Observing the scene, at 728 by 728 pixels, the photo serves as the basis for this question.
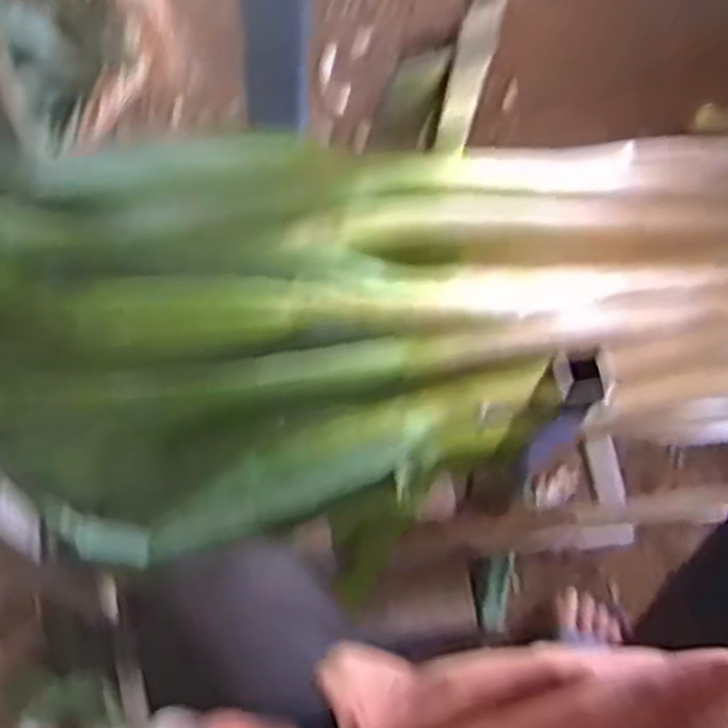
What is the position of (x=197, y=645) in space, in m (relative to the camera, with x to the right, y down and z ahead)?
(-0.091, 0.152, 0.463)

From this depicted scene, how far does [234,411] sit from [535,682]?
30.7 centimetres

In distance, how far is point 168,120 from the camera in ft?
3.94

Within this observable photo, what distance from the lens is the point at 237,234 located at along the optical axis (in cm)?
67.3

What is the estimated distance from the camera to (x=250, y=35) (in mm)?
754

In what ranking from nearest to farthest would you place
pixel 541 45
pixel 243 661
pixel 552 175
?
pixel 243 661, pixel 552 175, pixel 541 45

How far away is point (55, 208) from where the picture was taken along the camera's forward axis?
0.63m

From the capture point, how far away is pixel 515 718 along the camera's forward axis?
377 mm

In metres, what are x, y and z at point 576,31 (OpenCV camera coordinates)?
(0.258, -0.417, 1.208)

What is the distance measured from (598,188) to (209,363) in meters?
0.34

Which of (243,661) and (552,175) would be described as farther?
(552,175)

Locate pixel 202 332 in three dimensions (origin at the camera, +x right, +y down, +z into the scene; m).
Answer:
(-0.117, -0.022, 0.624)

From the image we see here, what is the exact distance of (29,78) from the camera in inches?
43.45

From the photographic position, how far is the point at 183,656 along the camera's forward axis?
462 mm

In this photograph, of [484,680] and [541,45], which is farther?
[541,45]

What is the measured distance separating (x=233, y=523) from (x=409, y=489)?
14.1 cm

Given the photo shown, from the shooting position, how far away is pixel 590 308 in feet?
2.19

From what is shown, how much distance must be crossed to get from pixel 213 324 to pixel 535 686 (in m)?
0.34

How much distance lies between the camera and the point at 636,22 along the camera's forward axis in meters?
1.18

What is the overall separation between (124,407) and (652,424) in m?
0.43

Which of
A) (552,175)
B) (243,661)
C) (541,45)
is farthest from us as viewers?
(541,45)

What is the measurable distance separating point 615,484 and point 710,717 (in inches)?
23.37

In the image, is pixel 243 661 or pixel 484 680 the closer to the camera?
pixel 484 680
